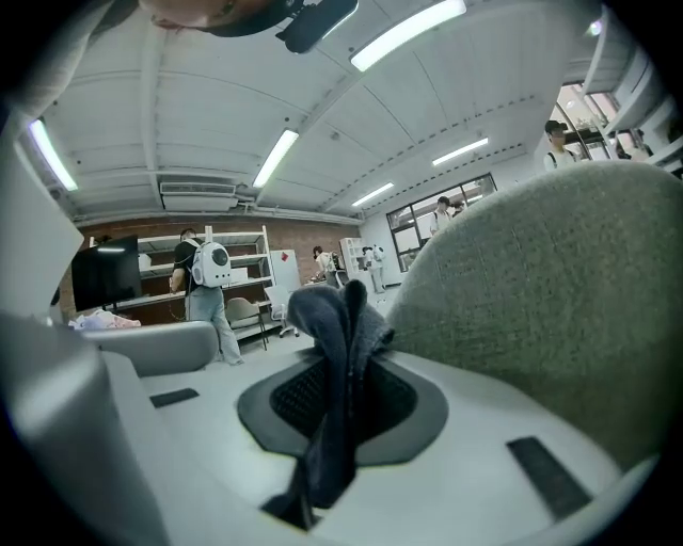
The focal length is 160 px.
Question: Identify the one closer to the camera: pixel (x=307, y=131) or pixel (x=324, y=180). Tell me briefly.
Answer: Of pixel (x=307, y=131) and pixel (x=324, y=180), the camera is closer to pixel (x=307, y=131).

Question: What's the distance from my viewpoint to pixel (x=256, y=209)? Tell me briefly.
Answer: From the lens, pixel (x=256, y=209) is about 3.09 metres away.

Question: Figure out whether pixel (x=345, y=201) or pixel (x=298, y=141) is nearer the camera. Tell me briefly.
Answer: Of pixel (x=298, y=141) and pixel (x=345, y=201), the one in front from the camera's view is pixel (x=298, y=141).

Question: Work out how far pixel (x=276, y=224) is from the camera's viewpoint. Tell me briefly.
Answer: Pixel (x=276, y=224) has a depth from the camera of 3.72 metres.

